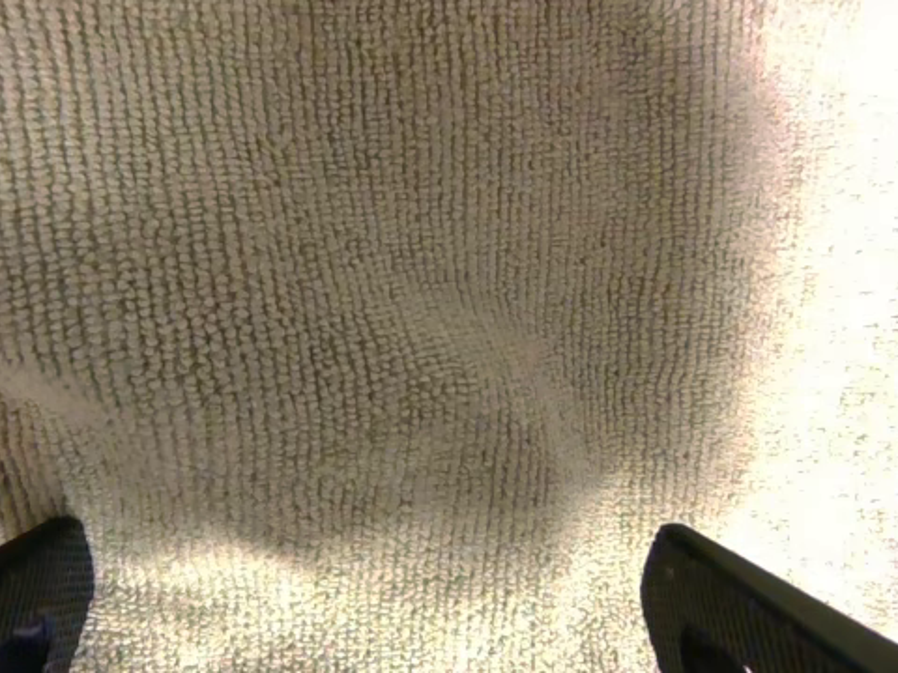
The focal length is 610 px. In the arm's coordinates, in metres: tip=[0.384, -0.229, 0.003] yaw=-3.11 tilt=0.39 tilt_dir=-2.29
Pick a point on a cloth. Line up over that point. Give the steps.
Cloth: pixel (386, 296)
Where the gripper would land: (340, 527)
Error right in the image ≈ 0.006 m
Error up in the image ≈ 0.040 m
Image right, in the arm's axes = (cos(yaw), sin(yaw)) = (cos(-3.11), sin(-3.11)) = (-1.000, -0.032)
Image up, in the arm's axes = (-sin(yaw), cos(yaw)) = (0.032, -1.000)
Move = error right × image right + error up × image up = 0.006 × (-1.000, -0.032) + 0.040 × (0.032, -1.000) = (-0.005, -0.040) m
Goal = tip + move = (0.384, -0.229) + (-0.005, -0.040) = (0.379, -0.269) m
Length of the move = √((-0.005)² + (-0.040)²) = 0.040 m
Lined up already (within 0.02 m)? 0.040 ≥ 0.02, so no
